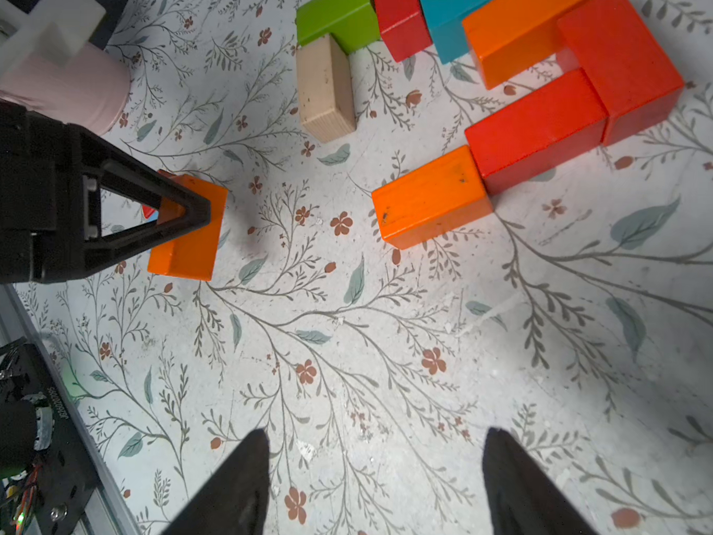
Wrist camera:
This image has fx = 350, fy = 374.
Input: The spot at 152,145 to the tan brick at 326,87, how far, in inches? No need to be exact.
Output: 9 inches
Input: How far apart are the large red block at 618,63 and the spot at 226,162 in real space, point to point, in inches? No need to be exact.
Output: 11 inches
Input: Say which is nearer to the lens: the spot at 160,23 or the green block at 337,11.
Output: the green block at 337,11
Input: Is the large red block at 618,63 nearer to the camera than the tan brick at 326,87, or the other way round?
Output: the large red block
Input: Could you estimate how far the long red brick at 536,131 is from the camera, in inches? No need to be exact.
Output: 6 inches
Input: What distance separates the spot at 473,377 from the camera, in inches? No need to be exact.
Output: 7 inches
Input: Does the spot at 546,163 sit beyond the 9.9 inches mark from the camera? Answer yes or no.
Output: no
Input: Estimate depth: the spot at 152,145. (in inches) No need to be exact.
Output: 15 inches
